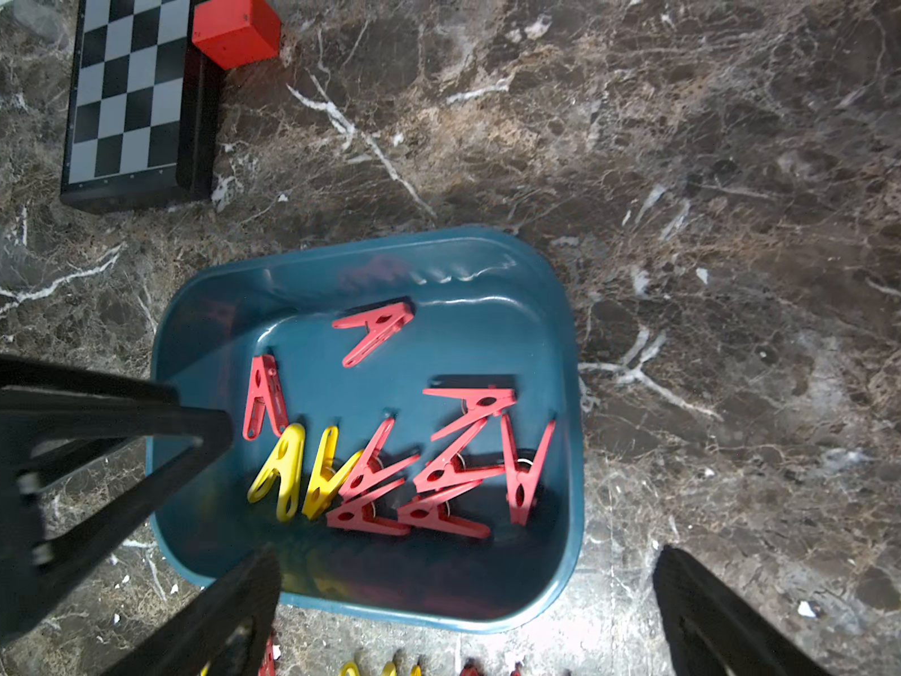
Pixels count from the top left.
(1) To put the red block at (x=236, y=29) dead centre, is aiming the camera a bit more to the left the correct fix?
a. yes
b. no
Solution: a. yes
(2) If this photo were rotated a quarter turn clockwise, which part would the red block at (x=236, y=29) end up in, top or bottom?
a. bottom
b. top
Solution: b. top
